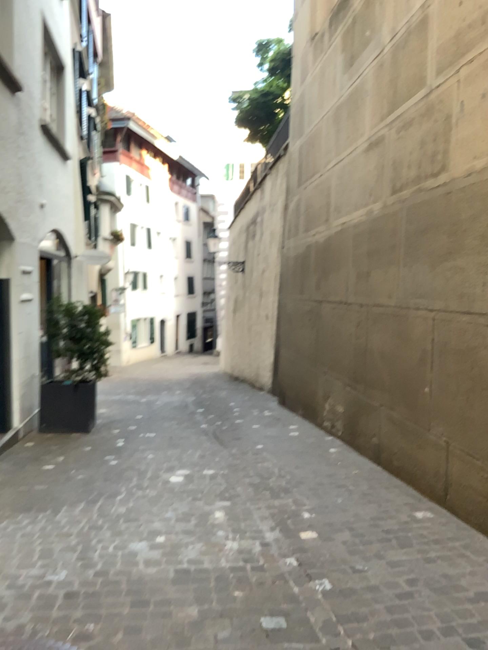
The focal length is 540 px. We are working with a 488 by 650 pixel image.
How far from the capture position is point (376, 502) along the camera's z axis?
152 inches

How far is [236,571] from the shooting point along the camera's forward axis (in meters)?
2.85

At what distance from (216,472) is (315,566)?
184cm

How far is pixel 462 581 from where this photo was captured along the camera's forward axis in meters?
2.70

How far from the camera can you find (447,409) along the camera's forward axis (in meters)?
3.77

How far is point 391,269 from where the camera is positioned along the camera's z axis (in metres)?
4.82

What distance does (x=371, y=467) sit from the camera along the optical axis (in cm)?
488

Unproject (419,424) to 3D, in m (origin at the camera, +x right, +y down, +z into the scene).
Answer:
(1.37, 0.83, 4.23)

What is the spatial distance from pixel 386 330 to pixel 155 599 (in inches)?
125

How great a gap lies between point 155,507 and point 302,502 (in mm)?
1045

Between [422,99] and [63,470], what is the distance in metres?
4.19

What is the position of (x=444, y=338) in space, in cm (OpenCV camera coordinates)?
(141, 14, 381)

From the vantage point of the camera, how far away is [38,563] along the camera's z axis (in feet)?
9.33

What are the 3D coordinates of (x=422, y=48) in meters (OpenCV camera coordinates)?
(1.43, -2.15, 4.34)

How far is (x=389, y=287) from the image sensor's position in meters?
4.88

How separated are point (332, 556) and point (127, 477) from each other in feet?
6.58

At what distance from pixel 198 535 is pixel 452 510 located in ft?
5.64

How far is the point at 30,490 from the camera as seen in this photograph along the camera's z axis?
159 inches
